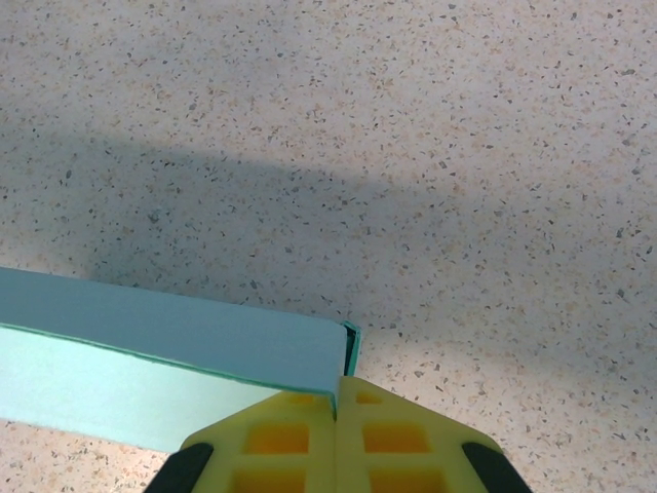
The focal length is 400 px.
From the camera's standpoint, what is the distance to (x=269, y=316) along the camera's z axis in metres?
0.118

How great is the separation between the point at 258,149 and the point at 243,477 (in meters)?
0.202

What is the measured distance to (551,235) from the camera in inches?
8.32

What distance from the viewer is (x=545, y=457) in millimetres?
189

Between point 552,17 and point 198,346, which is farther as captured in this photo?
point 552,17

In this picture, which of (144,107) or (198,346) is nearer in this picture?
(198,346)

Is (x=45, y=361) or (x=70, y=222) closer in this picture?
(x=45, y=361)

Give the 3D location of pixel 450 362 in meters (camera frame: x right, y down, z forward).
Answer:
(0.060, 0.056, 0.202)

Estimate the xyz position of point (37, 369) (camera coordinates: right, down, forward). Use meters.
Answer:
(-0.080, 0.033, 0.109)

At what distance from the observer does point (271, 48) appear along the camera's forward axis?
0.250 meters

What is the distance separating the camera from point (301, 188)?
0.228 m

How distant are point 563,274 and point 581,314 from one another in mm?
22

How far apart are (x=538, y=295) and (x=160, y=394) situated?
0.598 ft

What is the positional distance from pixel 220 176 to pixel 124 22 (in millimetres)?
133

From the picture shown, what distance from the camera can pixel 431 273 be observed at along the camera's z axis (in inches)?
8.35

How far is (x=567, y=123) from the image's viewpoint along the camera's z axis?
0.736ft

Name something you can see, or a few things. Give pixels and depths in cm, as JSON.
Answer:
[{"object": "paper box", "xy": [154, 339], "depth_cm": 10.1}, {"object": "table", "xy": [412, 153], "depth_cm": 22.8}]

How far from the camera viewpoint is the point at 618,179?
0.706 ft
